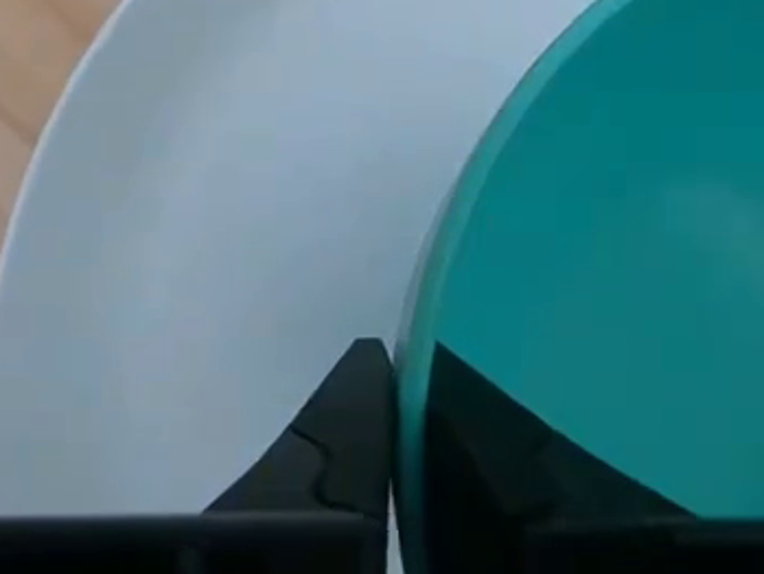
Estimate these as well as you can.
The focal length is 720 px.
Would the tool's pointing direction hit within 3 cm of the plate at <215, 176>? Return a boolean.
False
